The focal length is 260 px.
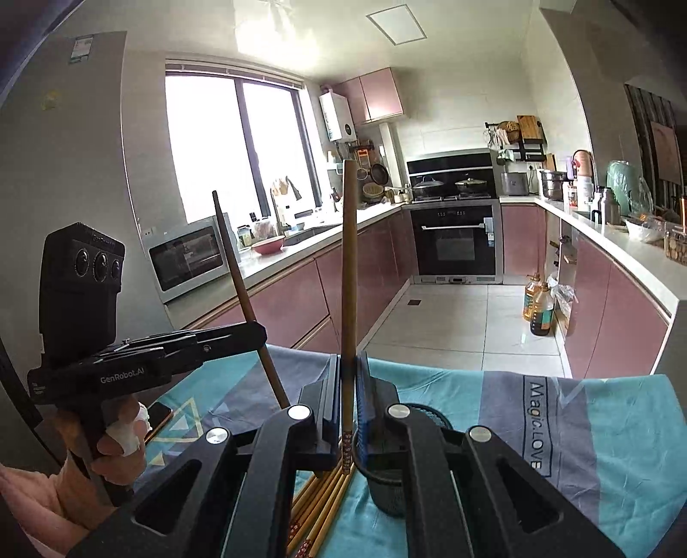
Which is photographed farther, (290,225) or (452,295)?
(452,295)

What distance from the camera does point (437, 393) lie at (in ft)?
1.129

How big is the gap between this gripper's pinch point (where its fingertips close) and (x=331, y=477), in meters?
0.220

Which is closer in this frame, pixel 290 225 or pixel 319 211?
pixel 290 225

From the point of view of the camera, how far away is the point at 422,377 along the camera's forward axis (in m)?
0.379

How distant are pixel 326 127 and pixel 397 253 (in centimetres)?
146.1

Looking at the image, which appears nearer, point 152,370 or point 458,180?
point 152,370

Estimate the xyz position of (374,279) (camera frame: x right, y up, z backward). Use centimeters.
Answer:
(21.1, 12.5, -189.1)

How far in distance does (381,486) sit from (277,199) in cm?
173.2

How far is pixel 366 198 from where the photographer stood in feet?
8.969

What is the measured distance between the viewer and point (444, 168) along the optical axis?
91.25 inches

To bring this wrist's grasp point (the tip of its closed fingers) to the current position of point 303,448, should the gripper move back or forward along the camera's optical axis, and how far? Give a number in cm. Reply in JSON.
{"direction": "back", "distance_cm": 6.2}

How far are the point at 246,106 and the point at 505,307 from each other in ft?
8.527

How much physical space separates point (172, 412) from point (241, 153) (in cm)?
180.1

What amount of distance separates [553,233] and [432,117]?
1.783 meters

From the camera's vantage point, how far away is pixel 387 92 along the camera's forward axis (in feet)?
6.785

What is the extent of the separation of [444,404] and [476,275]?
224.7 centimetres

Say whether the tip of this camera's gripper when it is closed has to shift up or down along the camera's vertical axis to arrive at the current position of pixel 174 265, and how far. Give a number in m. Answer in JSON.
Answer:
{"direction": "up", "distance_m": 0.155}

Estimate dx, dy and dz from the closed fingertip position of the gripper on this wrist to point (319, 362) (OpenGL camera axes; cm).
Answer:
(-4.8, -8.2, -33.9)

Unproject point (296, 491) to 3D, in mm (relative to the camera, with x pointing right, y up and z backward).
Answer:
(-58, -231, -247)

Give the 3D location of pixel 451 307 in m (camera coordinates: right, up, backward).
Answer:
(0.870, -0.086, -2.034)

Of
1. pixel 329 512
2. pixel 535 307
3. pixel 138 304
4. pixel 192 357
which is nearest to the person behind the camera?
pixel 192 357

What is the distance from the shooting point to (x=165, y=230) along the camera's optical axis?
107.8 centimetres

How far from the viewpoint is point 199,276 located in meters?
0.905

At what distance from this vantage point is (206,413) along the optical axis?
1.292 ft

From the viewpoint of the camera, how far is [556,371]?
1.084m

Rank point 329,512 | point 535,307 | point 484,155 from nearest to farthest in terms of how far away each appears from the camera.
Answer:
point 329,512
point 535,307
point 484,155
